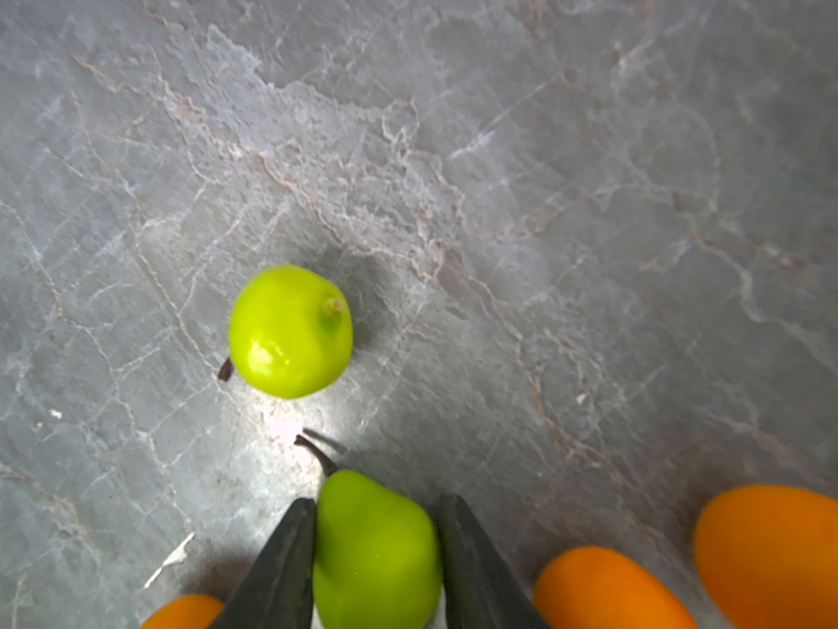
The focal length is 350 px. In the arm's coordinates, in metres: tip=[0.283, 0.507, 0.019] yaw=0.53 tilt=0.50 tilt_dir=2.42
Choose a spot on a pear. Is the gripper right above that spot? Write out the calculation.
Pear: pixel (373, 550)
Spot straight below the gripper: (378, 514)
Offset right in the image ≈ 0.002 m
Offset up in the image ≈ 0.003 m
Image right, in the arm's axes = (cos(yaw), sin(yaw)) = (cos(0.53), sin(0.53)) = (0.863, 0.506)
Image up, in the arm's axes = (-sin(yaw), cos(yaw)) = (-0.506, 0.863)
Move = offset right · image right + offset up · image up = 0.002 · (0.863, 0.506) + 0.003 · (-0.506, 0.863) = (0.000, 0.004) m
Goal = tip + move = (0.283, 0.507) + (0.000, 0.004) = (0.283, 0.511) m
Distance to move = √(0.000² + 0.004²) = 0.004 m
Lined up (within 0.02 m)? 0.004 < 0.02, so yes
